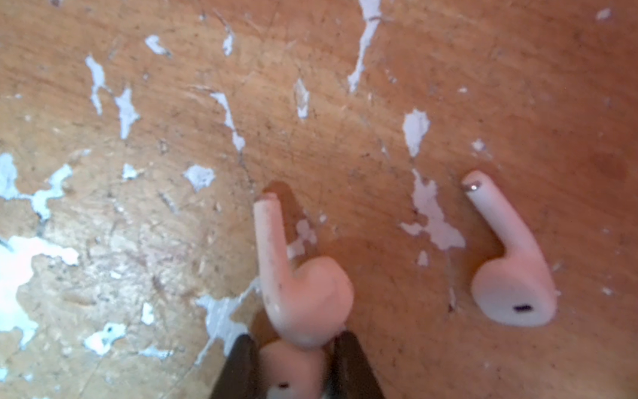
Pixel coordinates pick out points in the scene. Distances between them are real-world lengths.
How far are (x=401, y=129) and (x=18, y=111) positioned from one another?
9.0 cm

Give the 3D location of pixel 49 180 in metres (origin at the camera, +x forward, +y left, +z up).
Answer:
(0.092, 0.064, 0.005)

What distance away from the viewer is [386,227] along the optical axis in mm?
100

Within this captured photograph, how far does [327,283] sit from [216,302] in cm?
2.9

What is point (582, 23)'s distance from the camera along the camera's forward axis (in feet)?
0.299

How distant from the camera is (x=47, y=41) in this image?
3.33 inches

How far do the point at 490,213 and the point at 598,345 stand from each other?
4.4 cm

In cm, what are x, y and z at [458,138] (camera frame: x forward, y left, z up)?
(9.6, -3.2, 1.4)

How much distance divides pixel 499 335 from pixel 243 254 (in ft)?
0.214

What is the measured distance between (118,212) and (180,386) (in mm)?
43

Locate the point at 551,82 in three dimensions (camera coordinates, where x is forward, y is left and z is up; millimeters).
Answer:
(94, -54, 26)

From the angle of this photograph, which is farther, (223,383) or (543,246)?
(543,246)

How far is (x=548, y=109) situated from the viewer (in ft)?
0.313

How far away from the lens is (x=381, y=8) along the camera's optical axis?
8.7 centimetres

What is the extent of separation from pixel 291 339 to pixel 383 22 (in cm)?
6.9

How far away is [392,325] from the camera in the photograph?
4.17 inches

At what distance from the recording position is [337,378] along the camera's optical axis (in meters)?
0.090

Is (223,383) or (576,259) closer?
(223,383)

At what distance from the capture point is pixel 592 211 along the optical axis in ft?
0.335

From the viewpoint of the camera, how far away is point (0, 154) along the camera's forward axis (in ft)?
0.296
